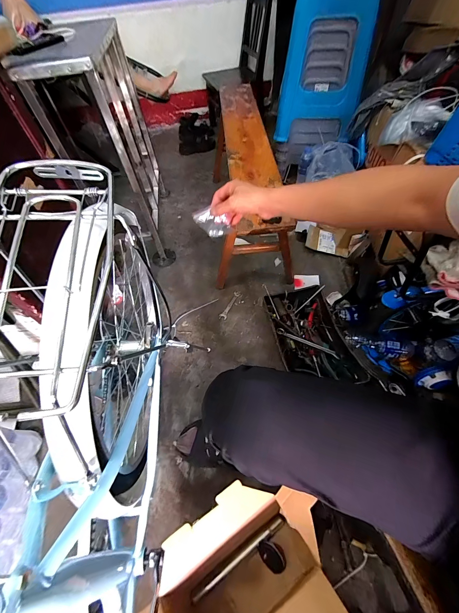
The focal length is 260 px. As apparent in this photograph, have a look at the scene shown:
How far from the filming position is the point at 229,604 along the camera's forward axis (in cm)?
56.6

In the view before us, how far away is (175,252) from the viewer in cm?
122.8

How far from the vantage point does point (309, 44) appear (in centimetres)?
108.2

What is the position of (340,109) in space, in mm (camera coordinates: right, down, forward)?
(509, -898, 1200)

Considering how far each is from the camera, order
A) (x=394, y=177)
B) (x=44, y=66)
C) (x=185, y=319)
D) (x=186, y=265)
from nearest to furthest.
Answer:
(x=394, y=177), (x=44, y=66), (x=185, y=319), (x=186, y=265)

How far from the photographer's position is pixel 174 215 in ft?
4.556

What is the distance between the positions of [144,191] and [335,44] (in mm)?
978

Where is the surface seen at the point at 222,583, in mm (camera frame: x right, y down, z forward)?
(-16, 621, 590)

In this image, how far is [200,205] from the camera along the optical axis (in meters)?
1.426

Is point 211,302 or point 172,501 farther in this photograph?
point 211,302

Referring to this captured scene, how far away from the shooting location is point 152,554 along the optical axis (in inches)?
20.35

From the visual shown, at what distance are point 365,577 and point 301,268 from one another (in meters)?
0.929

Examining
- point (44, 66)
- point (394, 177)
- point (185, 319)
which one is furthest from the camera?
point (185, 319)

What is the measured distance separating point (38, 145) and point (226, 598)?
120.8 centimetres

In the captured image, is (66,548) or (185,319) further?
(185,319)

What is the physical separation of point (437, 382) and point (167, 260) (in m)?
1.070

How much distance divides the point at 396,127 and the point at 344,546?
4.468 ft

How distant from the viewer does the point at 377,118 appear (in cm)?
112.2

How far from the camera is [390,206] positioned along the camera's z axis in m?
0.360

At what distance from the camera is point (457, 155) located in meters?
0.695

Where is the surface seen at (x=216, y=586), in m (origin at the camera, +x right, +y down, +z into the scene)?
(-0.028, 0.624, 0.584)

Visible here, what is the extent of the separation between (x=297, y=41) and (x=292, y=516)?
1600 millimetres
